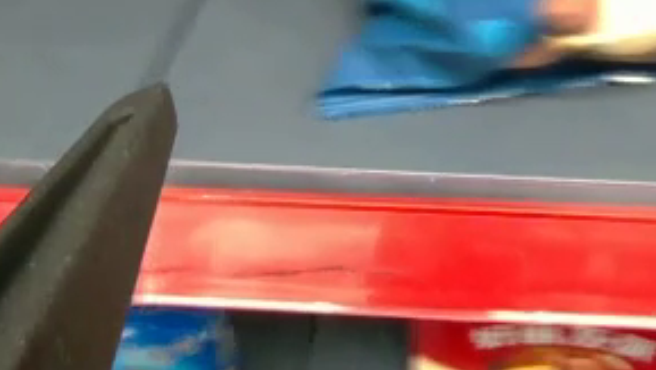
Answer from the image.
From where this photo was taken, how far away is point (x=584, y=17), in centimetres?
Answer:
That's 21.2 centimetres.
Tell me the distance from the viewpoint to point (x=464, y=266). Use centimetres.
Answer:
Somewhere near 23.0 centimetres.
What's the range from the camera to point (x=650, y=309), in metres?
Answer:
0.228 metres from the camera.
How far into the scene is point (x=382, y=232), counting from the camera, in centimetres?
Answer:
That's 23.0 centimetres.
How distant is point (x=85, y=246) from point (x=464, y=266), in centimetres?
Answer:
I get 15.6 centimetres.
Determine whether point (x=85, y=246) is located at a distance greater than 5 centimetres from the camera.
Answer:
yes
